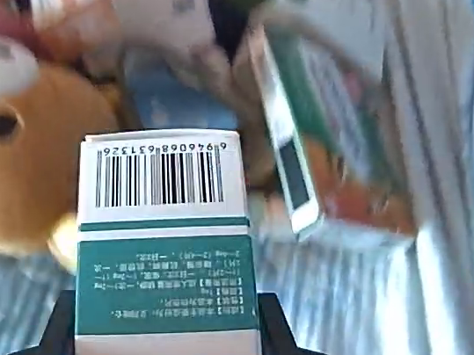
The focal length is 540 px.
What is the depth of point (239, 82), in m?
0.36
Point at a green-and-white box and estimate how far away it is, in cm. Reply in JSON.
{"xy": [167, 293], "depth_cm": 10.6}
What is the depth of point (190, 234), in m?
0.11
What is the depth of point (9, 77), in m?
0.27
